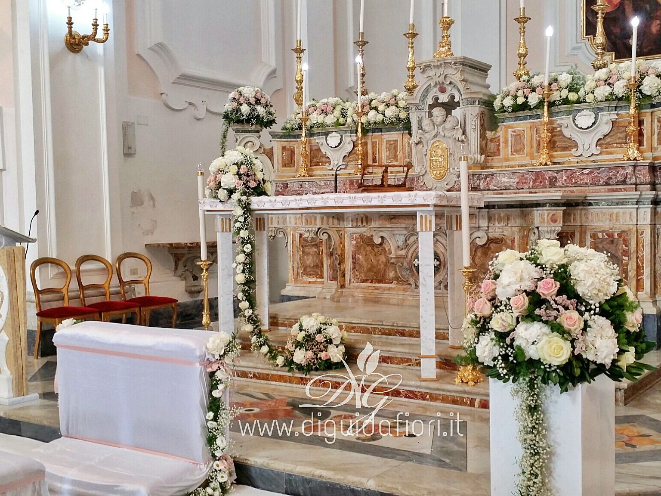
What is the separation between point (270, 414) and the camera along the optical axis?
480 centimetres

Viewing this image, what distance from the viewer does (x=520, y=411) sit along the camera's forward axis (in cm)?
293

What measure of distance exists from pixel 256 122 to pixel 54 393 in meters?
3.46

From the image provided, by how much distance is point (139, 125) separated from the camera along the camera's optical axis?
866 centimetres

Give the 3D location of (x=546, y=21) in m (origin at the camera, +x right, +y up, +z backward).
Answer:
(3.52, 3.70, -11.53)

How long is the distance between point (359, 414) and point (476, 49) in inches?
314

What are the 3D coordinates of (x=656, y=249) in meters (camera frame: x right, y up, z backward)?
(2.70, -0.02, -5.82)

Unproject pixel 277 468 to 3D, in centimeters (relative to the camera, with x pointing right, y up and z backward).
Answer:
(-29, -119, -387)

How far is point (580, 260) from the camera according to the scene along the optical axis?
9.80ft

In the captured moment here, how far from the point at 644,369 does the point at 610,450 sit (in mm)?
409

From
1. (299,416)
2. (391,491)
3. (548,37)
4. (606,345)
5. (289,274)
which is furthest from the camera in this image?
(289,274)

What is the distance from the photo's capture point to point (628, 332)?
2940 millimetres

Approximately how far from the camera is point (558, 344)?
2.77 m

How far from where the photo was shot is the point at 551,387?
2927 mm

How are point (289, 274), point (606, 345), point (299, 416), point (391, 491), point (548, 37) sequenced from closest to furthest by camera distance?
point (606, 345) → point (391, 491) → point (299, 416) → point (548, 37) → point (289, 274)

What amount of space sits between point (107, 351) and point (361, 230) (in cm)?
395

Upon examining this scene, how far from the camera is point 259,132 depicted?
26.1ft

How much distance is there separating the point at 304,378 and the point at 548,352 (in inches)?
114

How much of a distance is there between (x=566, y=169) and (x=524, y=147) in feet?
1.56

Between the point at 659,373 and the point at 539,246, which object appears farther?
the point at 659,373

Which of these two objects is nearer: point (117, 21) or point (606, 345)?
point (606, 345)

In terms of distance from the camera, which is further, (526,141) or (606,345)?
(526,141)

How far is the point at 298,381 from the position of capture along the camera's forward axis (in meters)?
5.44
